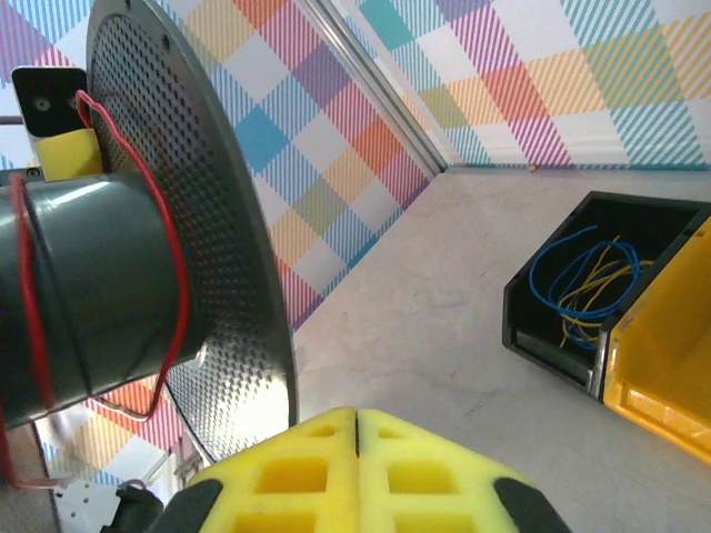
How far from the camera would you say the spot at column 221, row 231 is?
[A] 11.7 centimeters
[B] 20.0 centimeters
A
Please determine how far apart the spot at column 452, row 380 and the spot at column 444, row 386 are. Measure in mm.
12 millimeters.
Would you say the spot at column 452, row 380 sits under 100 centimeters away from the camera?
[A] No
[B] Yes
B
